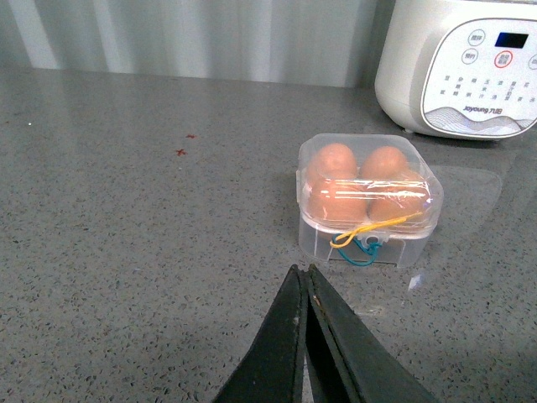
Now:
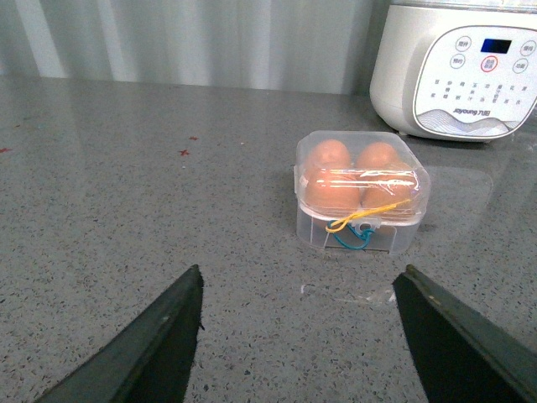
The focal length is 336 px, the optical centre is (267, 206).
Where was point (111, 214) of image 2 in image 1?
[102, 222]
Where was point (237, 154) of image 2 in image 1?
[236, 153]
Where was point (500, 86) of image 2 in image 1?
[514, 82]
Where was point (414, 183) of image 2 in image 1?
[425, 195]
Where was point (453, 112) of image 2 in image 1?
[463, 109]
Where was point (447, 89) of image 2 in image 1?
[458, 86]
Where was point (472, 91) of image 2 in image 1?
[484, 88]
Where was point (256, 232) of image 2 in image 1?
[256, 243]
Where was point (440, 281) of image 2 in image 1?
[450, 298]
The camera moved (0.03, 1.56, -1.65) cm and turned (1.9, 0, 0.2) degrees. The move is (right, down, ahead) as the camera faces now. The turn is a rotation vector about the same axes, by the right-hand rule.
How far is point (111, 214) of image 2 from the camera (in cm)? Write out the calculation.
Match in image 1: (102, 222)
Lens distortion: small
With the camera's turn undone = (102, 222) rotated by (-1.9, 0, -0.2) degrees = (102, 234)
Parallax in y = 234 - 214 = 20 px
Pixels from centre = 234 - 206 = 28 px
Depth = (focal length * move down - pixels from centre * move ahead) / parallax = (336 * 1.56 - 28 * (-1.65)) / 20 = (524.16 - (-46.2)) / 20 = 570.36 / 20 = 28.5 cm
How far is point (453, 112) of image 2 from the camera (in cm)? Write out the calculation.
Match in image 1: (463, 109)
Lens distortion: small
With the camera's turn undone = (463, 109) rotated by (-1.9, 0, -0.2) degrees = (461, 120)
Parallax in x = 461 - 453 = 8 px, too small to triangulate
Depth by eye ≈ 42.9 cm
